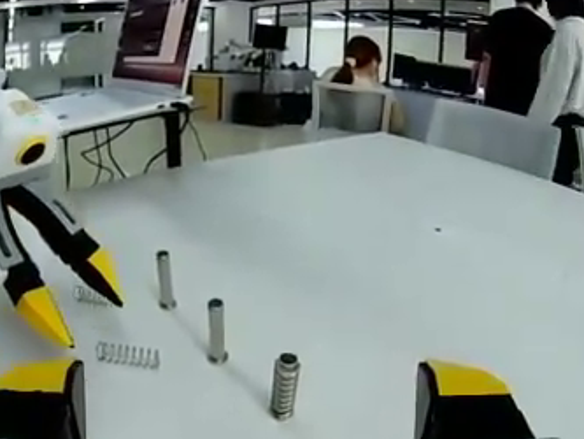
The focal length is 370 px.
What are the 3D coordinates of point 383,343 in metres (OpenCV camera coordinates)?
(0.085, 0.111, 0.317)

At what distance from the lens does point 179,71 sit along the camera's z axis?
0.585m

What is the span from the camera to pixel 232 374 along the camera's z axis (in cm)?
27.0

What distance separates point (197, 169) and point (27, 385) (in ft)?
2.341

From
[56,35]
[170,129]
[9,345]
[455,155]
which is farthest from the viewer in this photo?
[56,35]

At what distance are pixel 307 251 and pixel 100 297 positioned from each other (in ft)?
0.822

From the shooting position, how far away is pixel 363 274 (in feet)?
1.387

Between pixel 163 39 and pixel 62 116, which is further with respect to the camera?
pixel 163 39

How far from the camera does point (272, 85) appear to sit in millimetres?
5602

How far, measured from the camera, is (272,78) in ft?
18.255

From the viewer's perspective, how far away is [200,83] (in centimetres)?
526.6

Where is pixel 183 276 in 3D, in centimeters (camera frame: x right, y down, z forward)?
(-11.7, 6.3, 38.9)

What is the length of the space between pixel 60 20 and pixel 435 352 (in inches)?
242.46

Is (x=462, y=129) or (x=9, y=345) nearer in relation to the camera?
(x=9, y=345)

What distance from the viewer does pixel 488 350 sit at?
0.305 meters

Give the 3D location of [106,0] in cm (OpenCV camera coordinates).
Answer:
(-276.8, -339.6, 448.0)

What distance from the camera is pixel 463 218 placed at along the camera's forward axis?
0.599 meters

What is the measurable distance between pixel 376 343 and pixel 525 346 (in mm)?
162

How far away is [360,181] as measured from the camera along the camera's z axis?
73.9 cm

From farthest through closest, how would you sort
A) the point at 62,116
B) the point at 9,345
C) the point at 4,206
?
the point at 62,116, the point at 9,345, the point at 4,206

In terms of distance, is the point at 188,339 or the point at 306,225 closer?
the point at 188,339

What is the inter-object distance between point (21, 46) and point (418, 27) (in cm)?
633.3

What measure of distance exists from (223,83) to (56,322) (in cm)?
542.3
